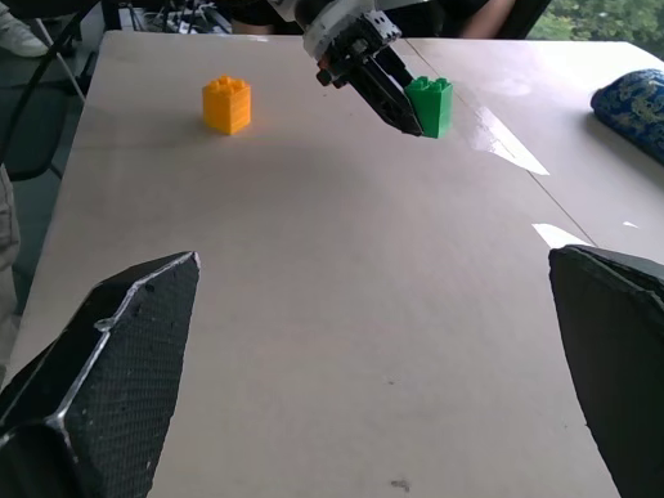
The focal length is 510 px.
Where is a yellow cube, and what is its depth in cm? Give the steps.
Position in the image: (227, 97)
Edges: (226, 76), (226, 134)
Size in pixels = 134 - 76 = 58 px
Actual size: about 5.1 cm
Depth = focal length * actual size / size in pixels = 510 * 5.1 / 58 = 44.8 cm
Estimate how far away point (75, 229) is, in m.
0.340
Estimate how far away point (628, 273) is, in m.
0.078
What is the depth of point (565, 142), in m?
0.530
